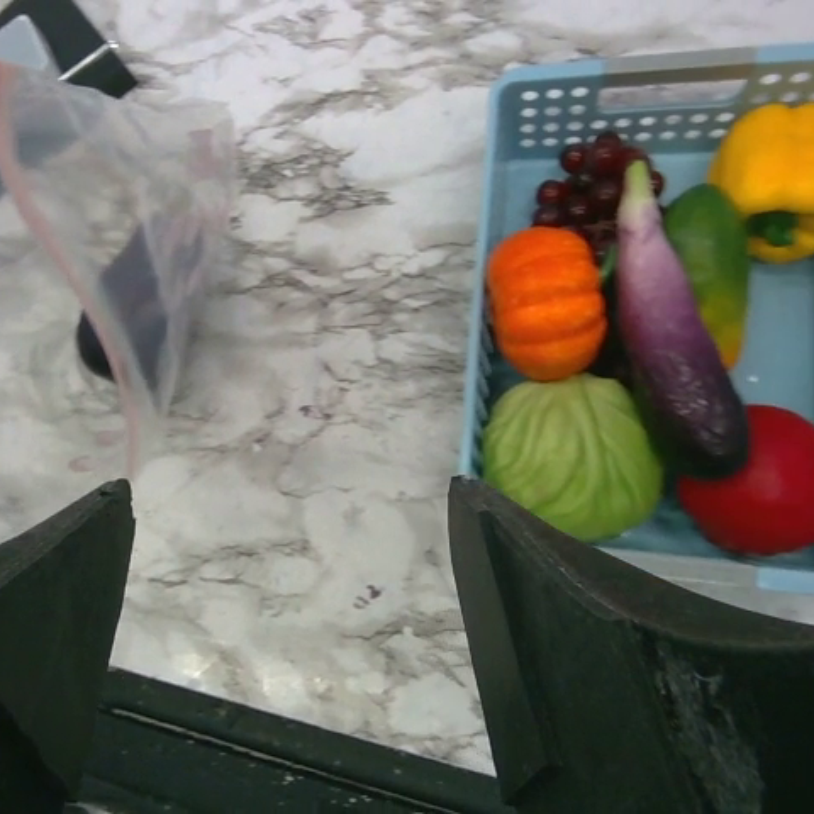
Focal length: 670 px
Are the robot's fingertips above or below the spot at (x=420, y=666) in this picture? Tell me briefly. The robot's fingertips appear above the spot at (x=420, y=666) in the picture.
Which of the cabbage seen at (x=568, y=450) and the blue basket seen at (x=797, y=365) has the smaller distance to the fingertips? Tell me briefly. The nearer one: the cabbage.
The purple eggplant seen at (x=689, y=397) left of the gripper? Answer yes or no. No.
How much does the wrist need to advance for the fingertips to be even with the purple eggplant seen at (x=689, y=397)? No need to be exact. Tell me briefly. Something like 132 millimetres.
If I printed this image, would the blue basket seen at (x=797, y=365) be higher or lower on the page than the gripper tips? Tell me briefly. The blue basket seen at (x=797, y=365) is higher in the image.
